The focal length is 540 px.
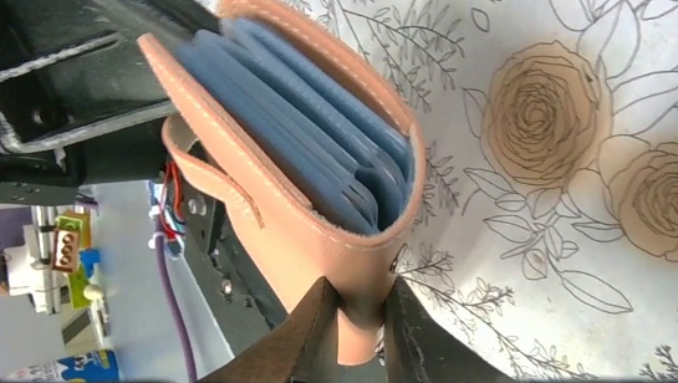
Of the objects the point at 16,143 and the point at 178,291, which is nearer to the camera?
the point at 16,143

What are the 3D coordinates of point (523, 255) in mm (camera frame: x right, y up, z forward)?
(54, -19, 154)

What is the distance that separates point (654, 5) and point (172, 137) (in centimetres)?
13.5

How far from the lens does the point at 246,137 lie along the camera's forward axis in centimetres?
11.7

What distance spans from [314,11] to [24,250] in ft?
4.133

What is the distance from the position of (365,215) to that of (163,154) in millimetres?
288

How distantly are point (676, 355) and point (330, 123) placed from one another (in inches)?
3.80

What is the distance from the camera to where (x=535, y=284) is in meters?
0.151

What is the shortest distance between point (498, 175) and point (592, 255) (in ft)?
0.120

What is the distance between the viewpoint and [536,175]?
148 mm

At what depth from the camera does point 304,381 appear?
78 mm

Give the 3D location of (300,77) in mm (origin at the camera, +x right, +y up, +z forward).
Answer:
(-9, 26, 127)

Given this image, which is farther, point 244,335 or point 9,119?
point 244,335

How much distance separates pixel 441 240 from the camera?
0.182 metres

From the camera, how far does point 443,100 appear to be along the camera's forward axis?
176 mm

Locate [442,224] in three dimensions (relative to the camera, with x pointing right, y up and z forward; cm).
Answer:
(3.5, -1.1, 18.1)

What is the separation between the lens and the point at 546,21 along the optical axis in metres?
0.142

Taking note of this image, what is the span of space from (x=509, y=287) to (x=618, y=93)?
6.3 centimetres

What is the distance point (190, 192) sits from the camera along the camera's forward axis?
372 millimetres

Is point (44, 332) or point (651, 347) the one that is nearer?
point (651, 347)

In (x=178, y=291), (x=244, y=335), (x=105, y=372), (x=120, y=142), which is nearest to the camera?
(x=244, y=335)

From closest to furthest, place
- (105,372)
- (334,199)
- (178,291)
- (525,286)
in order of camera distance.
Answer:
(334,199) → (525,286) → (178,291) → (105,372)

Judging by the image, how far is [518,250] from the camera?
0.510 feet
